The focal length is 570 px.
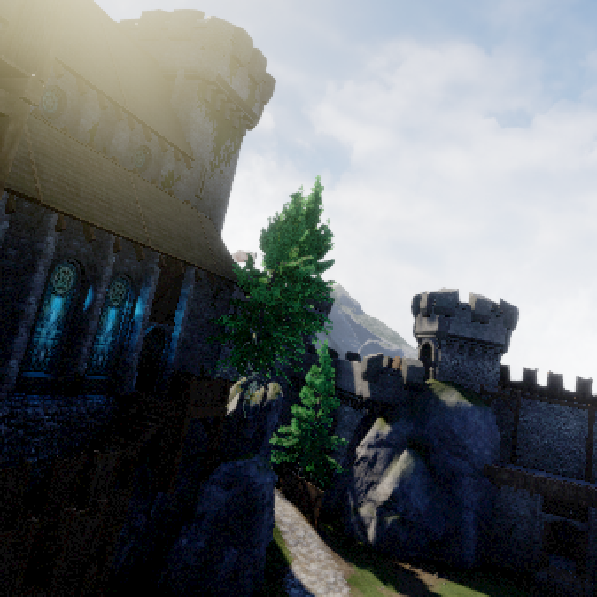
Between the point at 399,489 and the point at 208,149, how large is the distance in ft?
81.1

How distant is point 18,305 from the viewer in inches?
711

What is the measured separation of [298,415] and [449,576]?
1345cm

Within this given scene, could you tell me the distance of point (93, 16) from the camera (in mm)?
25332

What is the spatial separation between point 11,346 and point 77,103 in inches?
412

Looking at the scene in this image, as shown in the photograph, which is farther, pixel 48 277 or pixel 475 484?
pixel 475 484

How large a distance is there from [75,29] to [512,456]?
38.8 meters

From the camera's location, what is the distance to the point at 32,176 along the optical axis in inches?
693

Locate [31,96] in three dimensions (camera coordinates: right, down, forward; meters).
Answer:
(-4.17, -3.16, 8.51)

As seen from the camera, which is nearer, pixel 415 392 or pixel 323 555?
pixel 323 555

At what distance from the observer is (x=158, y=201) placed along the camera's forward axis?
84.0 feet

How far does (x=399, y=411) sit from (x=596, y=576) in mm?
14909

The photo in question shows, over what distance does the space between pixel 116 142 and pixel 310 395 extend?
2527 cm

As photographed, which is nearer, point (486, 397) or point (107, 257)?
point (107, 257)

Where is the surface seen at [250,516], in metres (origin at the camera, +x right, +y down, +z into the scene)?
(-2.01, 8.97, 25.82)

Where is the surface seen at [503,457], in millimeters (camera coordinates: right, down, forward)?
(15844, 11880, 45860)

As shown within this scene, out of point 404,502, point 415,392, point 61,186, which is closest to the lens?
point 61,186

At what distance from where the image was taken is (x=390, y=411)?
44.9m

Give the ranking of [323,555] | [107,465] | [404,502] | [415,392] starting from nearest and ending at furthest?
1. [107,465]
2. [323,555]
3. [404,502]
4. [415,392]

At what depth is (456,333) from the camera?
4453cm

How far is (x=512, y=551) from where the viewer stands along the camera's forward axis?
3859 centimetres

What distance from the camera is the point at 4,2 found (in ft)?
60.8

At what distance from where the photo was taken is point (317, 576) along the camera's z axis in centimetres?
3122
